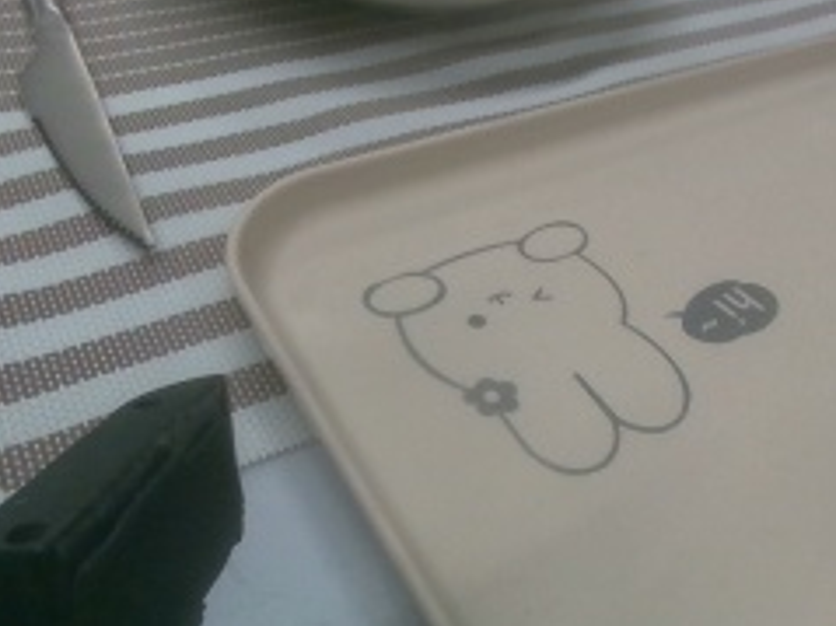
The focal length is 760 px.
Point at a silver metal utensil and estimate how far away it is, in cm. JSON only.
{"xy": [61, 92], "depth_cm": 23.5}
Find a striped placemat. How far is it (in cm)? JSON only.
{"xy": [264, 78], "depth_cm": 25.3}
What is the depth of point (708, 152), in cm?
24.9
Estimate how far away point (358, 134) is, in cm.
23.9
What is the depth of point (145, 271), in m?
0.191
